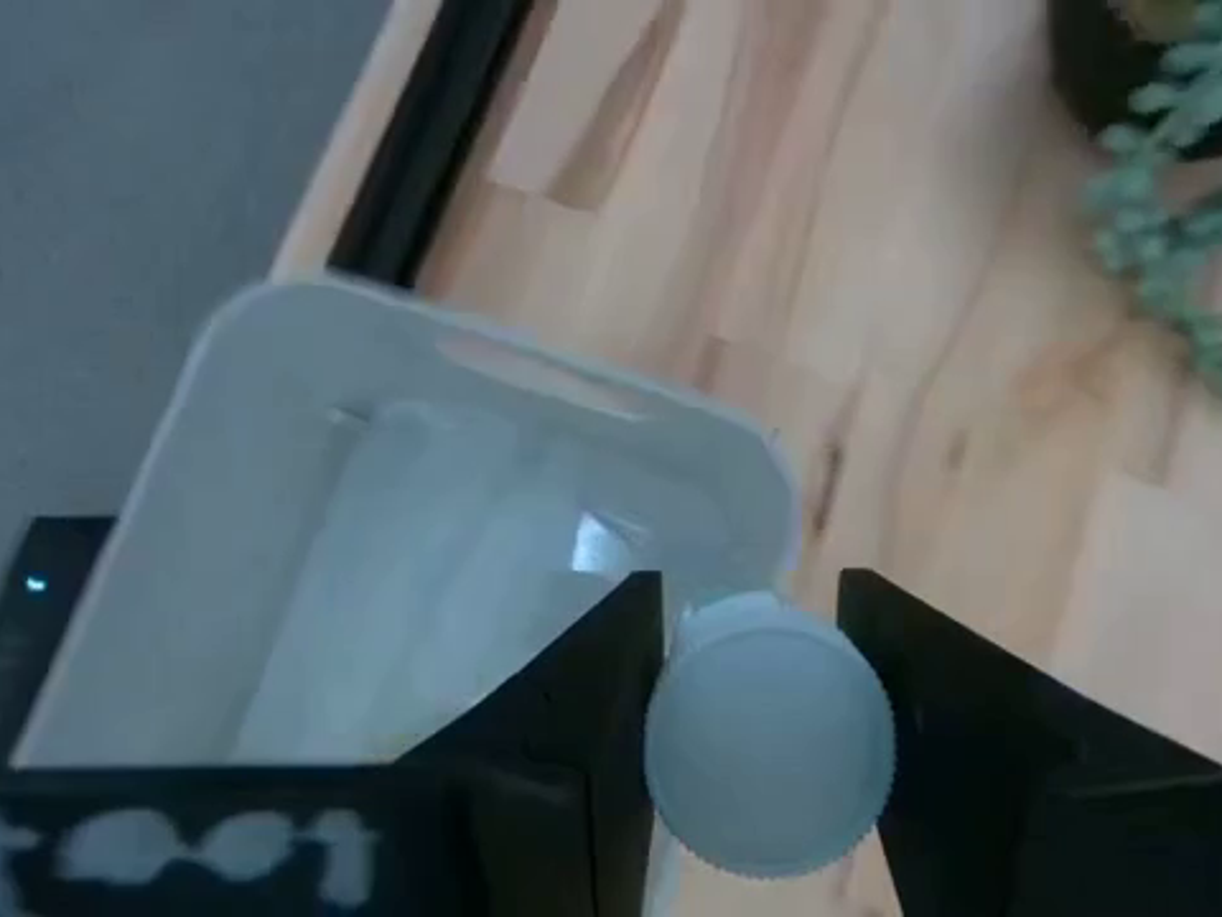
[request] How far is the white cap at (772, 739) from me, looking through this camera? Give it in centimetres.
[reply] 7.9 centimetres
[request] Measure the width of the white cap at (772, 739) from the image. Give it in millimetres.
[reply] 24 millimetres
